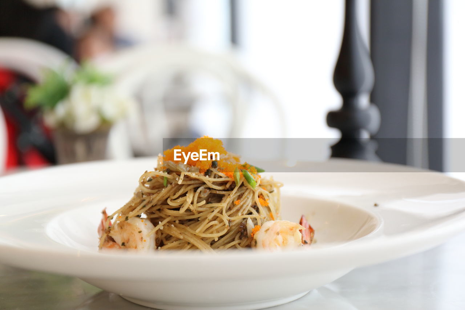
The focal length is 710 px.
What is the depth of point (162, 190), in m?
0.435
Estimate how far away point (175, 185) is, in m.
0.437
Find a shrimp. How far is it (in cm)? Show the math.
Pixel: (129, 234)
Opposite edges: (98, 231), (154, 237)
Span in pixels = √((154 - 98)² + (237 - 231)²) = 56 px
Real span ≈ 3.2 cm
Distance = focal length × real span / span in pixels = 710 × 3.2 / 56 = 40.6 cm
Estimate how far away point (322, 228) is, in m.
0.466
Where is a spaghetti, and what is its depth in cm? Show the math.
Pixel: (198, 203)
Opposite edges: (104, 217), (279, 190)
Span in pixels = √((279 - 104)² + (217 - 190)²) = 177 px
Real span ≈ 10.8 cm
Distance = focal length × real span / span in pixels = 710 × 10.8 / 177 = 43.3 cm
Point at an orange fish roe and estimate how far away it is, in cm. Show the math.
Pixel: (213, 147)
Opposite edges: (165, 151), (256, 169)
Span in pixels = √((256 - 165)² + (169 - 151)²) = 93 px
Real span ≈ 5.7 cm
Distance = focal length × real span / span in pixels = 710 × 5.7 / 93 = 43.5 cm
